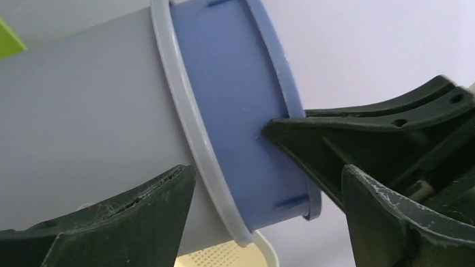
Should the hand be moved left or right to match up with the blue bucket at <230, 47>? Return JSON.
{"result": "left"}
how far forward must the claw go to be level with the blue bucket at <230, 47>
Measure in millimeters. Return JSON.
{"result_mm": 83}
